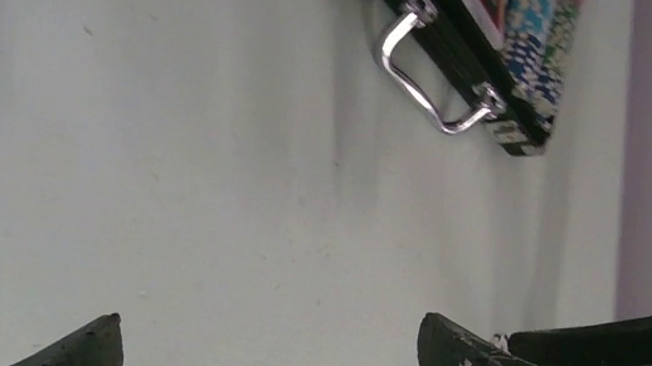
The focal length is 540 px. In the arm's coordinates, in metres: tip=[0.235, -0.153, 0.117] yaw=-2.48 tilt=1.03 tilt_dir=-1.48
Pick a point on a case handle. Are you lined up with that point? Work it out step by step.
Case handle: at (419, 11)
Spot straight below the gripper: (95, 292)
Error right in the image ≈ 0.192 m
Error up in the image ≈ 0.157 m
Image right, in the arm's axes = (cos(yaw), sin(yaw)) = (cos(-2.48), sin(-2.48)) = (-0.789, -0.614)
Image up, in the arm's axes = (-sin(yaw), cos(yaw)) = (0.614, -0.789)
Move = error right · image right + error up · image up = 0.192 · (-0.789, -0.614) + 0.157 · (0.614, -0.789) = (-0.055, -0.242) m
New position = tip + move = (0.235, -0.153) + (-0.055, -0.242) = (0.180, -0.395) m
Length of the move = √((-0.055)² + (-0.242)²) = 0.248 m
Lined up (within 0.02 m)? 0.248 ≥ 0.02, so no
